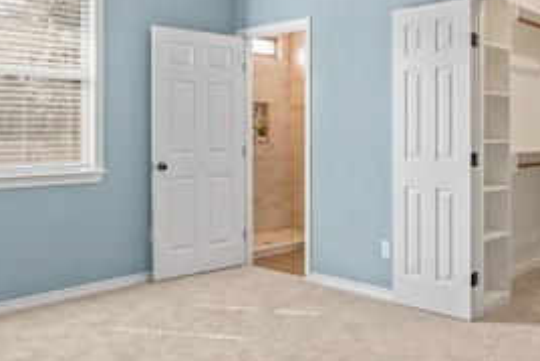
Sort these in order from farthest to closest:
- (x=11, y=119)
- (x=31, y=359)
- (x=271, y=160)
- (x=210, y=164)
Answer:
(x=271, y=160) > (x=210, y=164) > (x=11, y=119) > (x=31, y=359)

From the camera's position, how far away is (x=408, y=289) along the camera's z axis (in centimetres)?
428

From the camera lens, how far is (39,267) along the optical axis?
4.78 m

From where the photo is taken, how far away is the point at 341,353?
3469mm

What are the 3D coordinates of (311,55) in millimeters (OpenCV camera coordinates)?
(362, -1046, 4990)

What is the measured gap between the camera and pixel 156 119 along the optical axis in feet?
17.2

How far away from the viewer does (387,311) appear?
13.8 ft

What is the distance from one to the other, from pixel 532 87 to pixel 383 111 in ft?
5.28

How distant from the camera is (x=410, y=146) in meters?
4.19

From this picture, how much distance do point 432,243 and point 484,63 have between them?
1.31m

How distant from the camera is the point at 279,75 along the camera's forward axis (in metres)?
7.38

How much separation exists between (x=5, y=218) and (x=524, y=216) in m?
4.03

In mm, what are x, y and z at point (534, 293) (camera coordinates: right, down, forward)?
(2018, 858, 4424)

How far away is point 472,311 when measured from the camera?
3.90 metres

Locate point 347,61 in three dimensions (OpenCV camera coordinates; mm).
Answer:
(628, -944, 4699)

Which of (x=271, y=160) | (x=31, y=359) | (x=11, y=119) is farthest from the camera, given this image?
(x=271, y=160)

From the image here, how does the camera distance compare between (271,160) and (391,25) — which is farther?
(271,160)

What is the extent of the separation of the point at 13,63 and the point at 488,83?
339cm

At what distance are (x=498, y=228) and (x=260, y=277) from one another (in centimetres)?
206

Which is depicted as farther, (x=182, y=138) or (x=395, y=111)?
(x=182, y=138)

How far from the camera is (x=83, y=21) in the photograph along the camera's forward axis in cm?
492

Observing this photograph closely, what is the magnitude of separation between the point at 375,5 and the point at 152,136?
7.07 ft
